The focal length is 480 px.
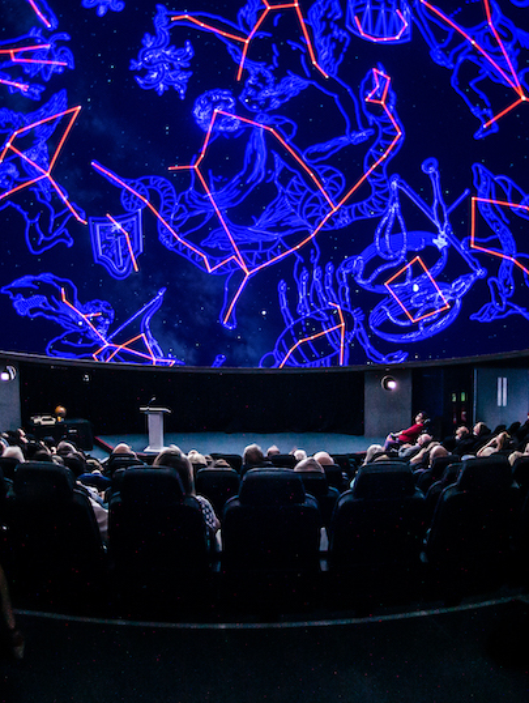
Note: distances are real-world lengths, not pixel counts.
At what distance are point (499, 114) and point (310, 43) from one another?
427cm

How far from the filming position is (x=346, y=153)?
35.8 ft

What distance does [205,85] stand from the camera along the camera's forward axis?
34.9ft

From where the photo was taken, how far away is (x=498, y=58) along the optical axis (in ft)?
30.5

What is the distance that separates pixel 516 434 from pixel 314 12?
9.28 metres

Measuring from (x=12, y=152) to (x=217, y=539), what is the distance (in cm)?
1022

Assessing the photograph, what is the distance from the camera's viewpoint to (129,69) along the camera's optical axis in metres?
10.3

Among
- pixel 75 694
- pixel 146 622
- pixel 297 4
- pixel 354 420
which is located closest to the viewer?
pixel 75 694

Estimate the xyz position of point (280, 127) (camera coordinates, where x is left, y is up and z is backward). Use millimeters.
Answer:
(-360, 5188, -10882)

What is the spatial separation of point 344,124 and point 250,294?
448cm

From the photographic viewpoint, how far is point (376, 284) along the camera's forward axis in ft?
37.6

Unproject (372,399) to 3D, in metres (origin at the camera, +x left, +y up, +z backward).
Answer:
(-3.24, -1.40, -14.60)

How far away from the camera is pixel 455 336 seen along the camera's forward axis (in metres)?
11.3

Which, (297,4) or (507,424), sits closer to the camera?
(297,4)

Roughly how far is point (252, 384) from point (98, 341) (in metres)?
5.92

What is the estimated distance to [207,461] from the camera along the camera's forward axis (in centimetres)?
580

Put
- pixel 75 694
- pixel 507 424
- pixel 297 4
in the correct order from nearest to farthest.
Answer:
1. pixel 75 694
2. pixel 297 4
3. pixel 507 424

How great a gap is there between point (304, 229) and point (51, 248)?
5.93 meters

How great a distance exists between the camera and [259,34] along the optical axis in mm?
10025

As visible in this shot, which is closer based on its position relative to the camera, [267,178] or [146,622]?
[146,622]

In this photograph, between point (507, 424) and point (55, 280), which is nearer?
point (55, 280)

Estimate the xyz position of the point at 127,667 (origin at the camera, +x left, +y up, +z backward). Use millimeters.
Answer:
(656, -1500, -2382)

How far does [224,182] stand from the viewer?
11135 mm
